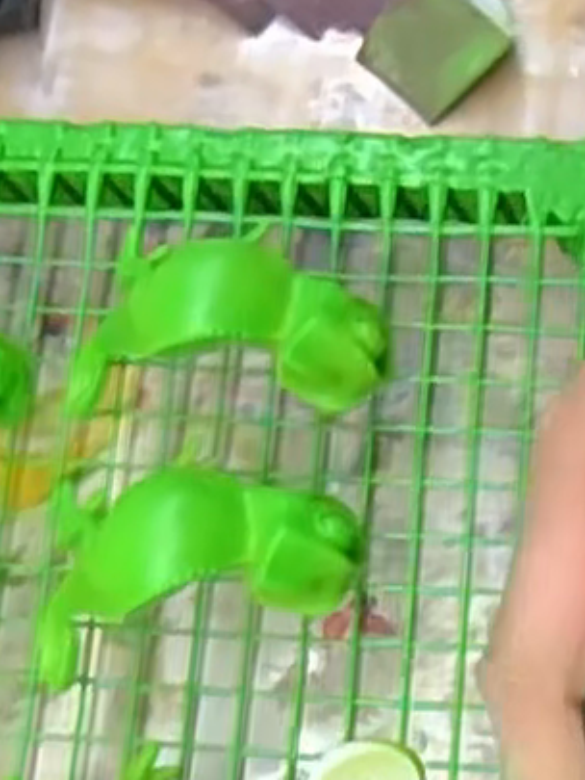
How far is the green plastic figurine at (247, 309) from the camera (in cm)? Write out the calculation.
Opposite edges: (81, 348), (388, 345)
Real size ~ 9.1 cm
Size in pixels = sqrt((388 - 81)**2 + (348 - 345)**2) = 307 px
Focal length ~ 1380 px
Distance from the camera = focal length * real size / size in pixels = 1380 * 9.1 / 307 = 40.9 cm
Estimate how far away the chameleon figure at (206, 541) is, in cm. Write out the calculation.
Opposite edges: (40, 624), (361, 531)
Real size ~ 9.4 cm
Size in pixels = sqrt((361 - 40)**2 + (624 - 531)**2) = 334 px
Distance from the camera = focal length * real size / size in pixels = 1380 * 9.4 / 334 = 38.8 cm
